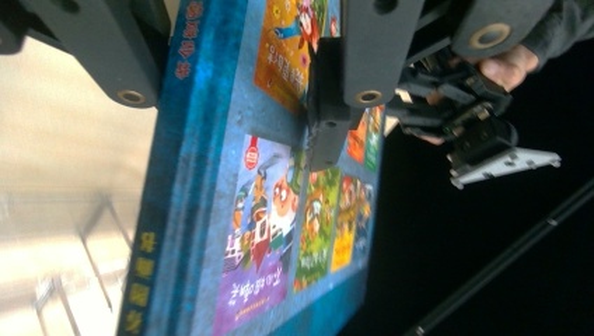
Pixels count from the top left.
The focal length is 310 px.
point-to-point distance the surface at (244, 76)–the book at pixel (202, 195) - 3 centimeters
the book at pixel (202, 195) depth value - 6 centimeters
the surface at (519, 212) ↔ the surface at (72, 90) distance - 84 centimeters
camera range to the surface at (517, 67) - 29 centimeters
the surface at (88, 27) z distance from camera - 5 centimeters
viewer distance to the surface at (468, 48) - 6 centimeters
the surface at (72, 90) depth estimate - 21 centimeters
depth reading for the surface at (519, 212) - 70 centimeters
